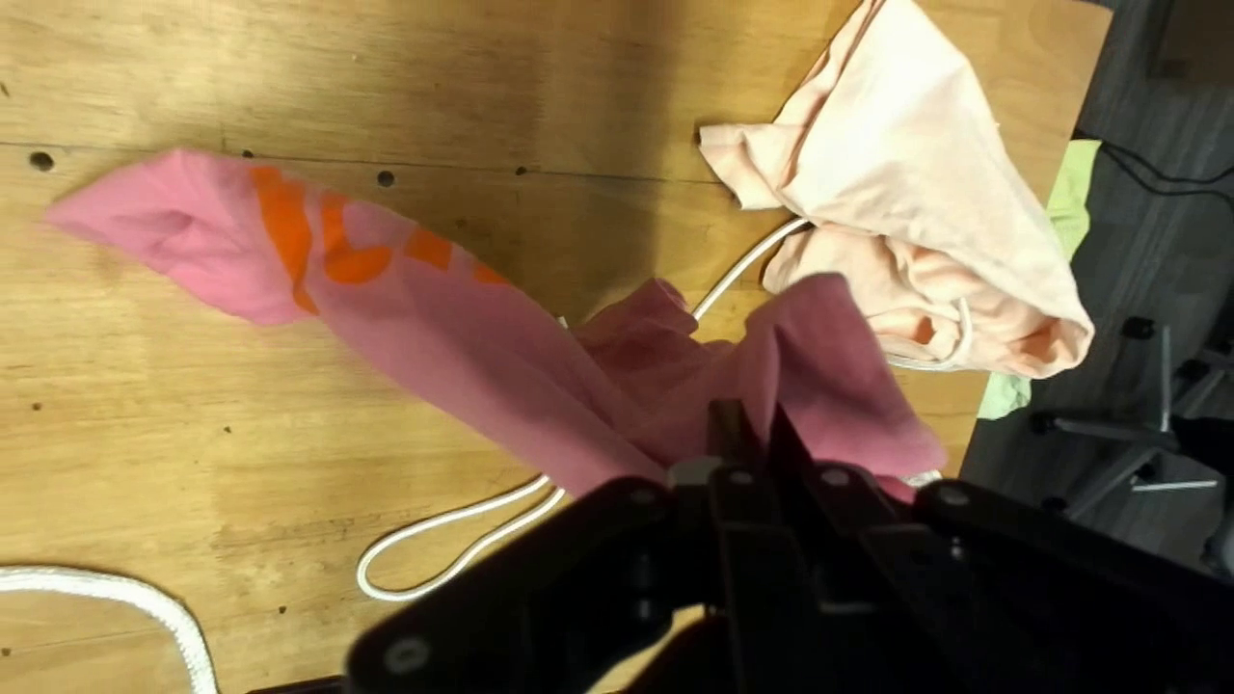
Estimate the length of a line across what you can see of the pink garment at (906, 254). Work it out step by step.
Actual size ≈ 23.0 cm
Opposite edges: (812, 68), (964, 367)
Size in pixels = sqrt((964 - 812)^2 + (367 - 68)^2) = 335 px
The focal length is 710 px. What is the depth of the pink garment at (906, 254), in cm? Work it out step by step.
Depth = focal length * actual size / size in pixels = 710 * 23.0 / 335 = 48.7 cm
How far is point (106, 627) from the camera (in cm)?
45.0
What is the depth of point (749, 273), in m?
0.51
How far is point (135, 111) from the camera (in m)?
0.35
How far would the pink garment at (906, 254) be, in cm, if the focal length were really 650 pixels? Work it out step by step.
Depth = focal length * actual size / size in pixels = 650 * 23.0 / 335 = 44.6 cm
